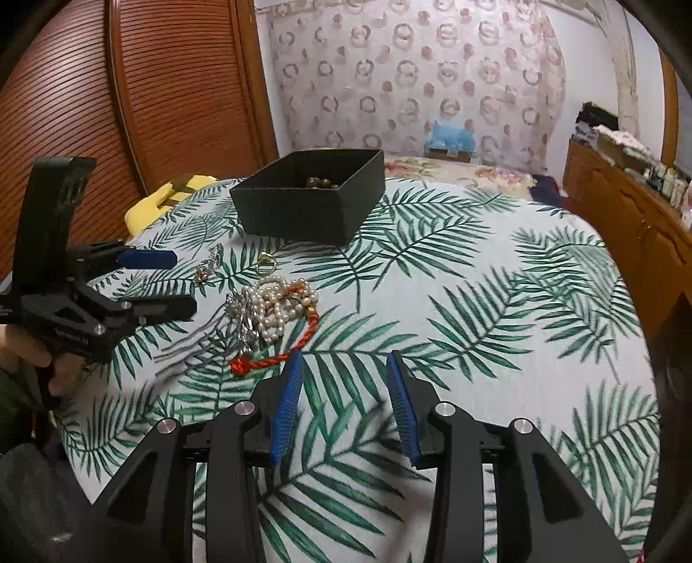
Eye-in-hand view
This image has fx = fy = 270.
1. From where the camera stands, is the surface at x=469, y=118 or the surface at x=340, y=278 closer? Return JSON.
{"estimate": "surface at x=340, y=278"}
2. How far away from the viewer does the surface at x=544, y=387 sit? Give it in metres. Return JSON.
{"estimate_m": 0.119}
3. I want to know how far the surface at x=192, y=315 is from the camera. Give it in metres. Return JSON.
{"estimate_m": 0.154}
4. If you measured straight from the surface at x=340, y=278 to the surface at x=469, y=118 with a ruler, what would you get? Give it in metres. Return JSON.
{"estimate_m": 2.039}
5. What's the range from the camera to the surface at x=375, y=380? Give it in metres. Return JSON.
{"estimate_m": 0.144}
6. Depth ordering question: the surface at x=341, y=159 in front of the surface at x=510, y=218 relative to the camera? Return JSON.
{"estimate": false}
